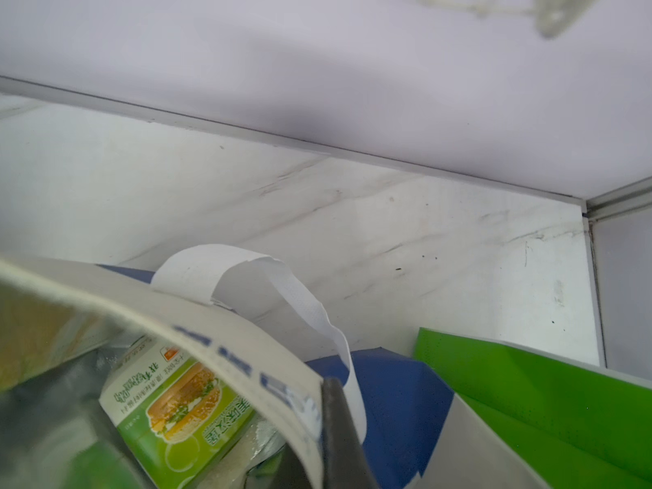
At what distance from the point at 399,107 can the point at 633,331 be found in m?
0.466

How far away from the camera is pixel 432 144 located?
384mm

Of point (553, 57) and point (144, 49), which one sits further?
point (144, 49)

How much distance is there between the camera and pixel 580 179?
415mm

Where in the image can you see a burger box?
(174,402)

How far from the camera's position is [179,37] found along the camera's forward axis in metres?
0.276

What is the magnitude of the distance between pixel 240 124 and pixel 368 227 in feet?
0.741

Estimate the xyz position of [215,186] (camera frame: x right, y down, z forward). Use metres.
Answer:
(-0.147, -0.073, 0.358)

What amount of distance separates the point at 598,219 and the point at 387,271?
0.386 meters

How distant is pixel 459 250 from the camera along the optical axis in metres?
0.398

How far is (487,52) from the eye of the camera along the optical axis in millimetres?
255

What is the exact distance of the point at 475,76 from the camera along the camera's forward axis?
279 mm

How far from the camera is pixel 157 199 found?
343mm

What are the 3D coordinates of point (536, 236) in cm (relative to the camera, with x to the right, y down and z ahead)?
(32.0, -1.2, 42.5)

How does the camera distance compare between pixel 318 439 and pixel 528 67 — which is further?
pixel 528 67

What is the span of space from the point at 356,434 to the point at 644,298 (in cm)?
56.9

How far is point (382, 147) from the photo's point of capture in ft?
1.311

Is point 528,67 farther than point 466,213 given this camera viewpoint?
No
